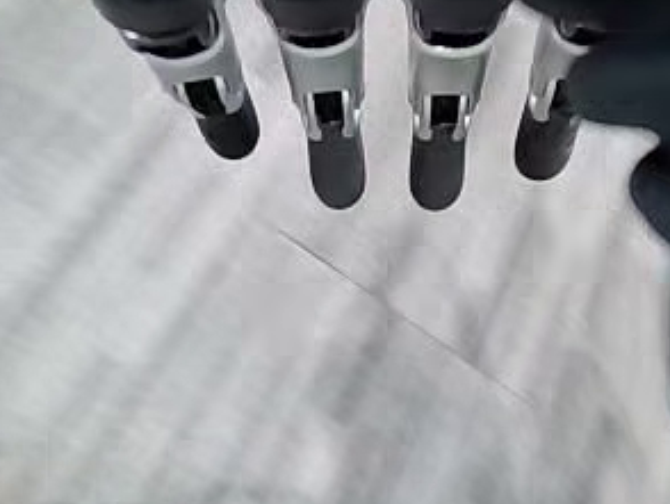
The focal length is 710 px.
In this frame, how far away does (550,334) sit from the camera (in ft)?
2.36

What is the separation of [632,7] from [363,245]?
1.981 ft

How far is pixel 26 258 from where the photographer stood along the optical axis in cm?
56.1

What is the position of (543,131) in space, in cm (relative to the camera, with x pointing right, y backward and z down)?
(4.6, -15.5, -2.7)

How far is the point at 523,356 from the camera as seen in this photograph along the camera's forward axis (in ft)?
2.29

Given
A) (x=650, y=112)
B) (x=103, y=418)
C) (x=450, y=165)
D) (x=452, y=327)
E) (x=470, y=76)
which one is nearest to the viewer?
(x=650, y=112)

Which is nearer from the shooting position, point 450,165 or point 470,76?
point 470,76

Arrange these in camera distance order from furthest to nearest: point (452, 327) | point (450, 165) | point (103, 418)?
1. point (452, 327)
2. point (103, 418)
3. point (450, 165)

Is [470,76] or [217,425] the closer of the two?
[470,76]

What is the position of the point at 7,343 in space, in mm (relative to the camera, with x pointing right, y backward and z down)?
(-237, -544, 68)

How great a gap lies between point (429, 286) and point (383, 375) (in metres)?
0.10

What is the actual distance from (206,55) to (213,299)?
47.1 centimetres

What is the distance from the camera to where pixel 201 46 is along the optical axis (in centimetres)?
13.6

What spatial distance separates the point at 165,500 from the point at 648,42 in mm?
547

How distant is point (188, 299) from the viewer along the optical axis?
0.59 metres

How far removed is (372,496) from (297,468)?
0.07m

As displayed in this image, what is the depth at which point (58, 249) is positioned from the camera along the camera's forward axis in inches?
22.46

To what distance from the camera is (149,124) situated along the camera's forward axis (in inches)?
24.43

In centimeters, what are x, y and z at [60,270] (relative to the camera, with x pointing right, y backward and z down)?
(-20.7, -56.7, 1.5)

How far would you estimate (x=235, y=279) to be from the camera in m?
0.61

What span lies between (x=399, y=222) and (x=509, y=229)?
12.8 cm

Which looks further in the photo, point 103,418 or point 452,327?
point 452,327

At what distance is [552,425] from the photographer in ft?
2.26
